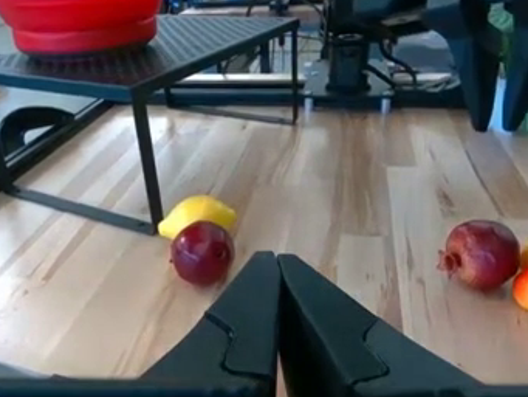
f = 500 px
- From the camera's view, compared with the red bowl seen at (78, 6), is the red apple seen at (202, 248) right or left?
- right
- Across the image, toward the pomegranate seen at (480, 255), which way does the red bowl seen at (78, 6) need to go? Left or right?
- right
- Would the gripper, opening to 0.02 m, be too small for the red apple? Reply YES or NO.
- YES
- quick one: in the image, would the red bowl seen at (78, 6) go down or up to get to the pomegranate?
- down
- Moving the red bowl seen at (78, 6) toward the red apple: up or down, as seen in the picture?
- down
